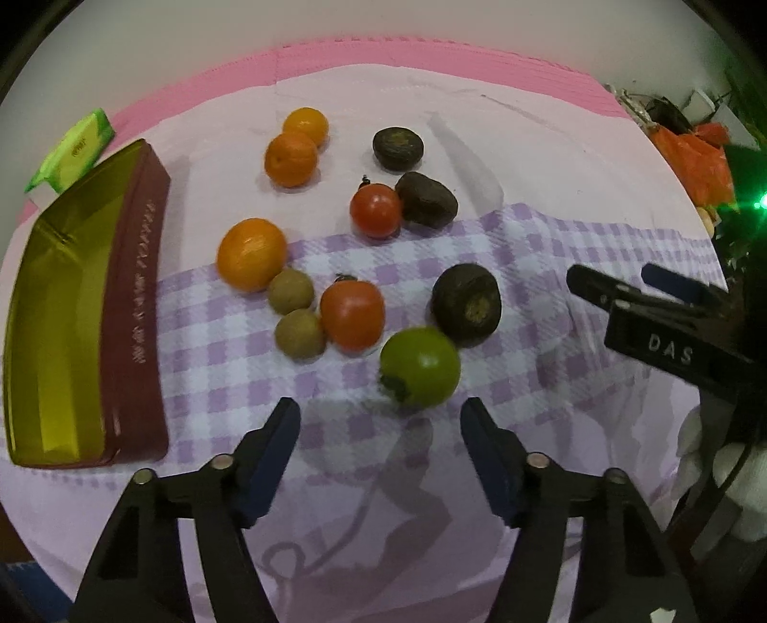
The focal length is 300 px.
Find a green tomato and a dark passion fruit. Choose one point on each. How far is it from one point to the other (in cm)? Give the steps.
Green tomato: at (421, 367), depth ≈ 11.9 cm
Dark passion fruit: at (466, 305), depth ≈ 13.6 cm
Difference across the image ≈ 3.6 cm
Depth difference = 13.6 − 11.9 = 1.7 cm
Distance = √(difference across the image² + depth difference²) = √(3.6² + 1.7²) = 4.0 cm
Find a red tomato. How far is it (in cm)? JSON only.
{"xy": [353, 314], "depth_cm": 12.9}
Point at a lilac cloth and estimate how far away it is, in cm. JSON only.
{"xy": [523, 248], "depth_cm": 16.4}
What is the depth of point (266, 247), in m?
0.134
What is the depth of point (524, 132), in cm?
22.2
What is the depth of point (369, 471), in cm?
13.2
